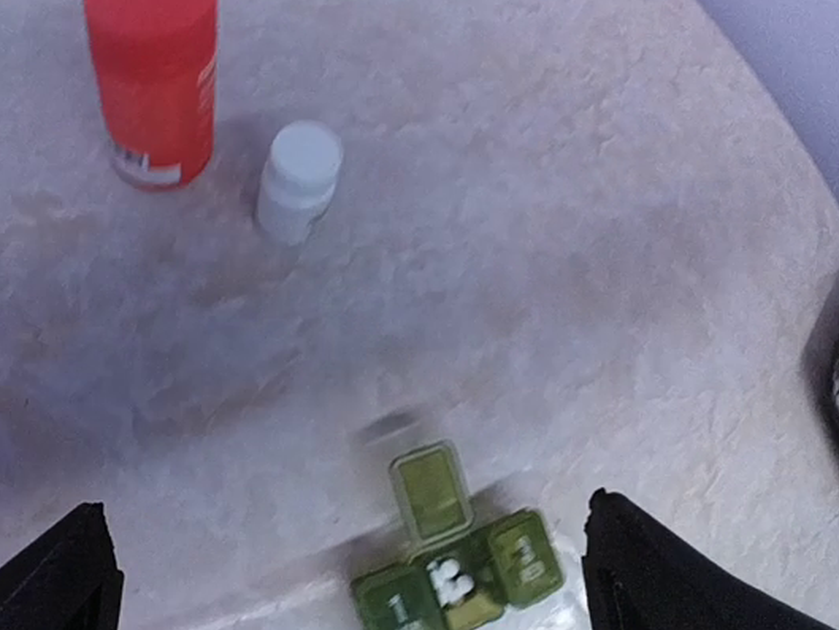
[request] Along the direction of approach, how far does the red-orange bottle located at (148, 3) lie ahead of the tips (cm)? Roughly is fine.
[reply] About 14 centimeters.
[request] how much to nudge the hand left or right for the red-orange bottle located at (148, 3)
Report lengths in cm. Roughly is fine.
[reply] Approximately 7 centimeters to the left.
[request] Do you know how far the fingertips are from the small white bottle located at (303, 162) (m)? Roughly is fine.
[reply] Close to 0.16 meters.
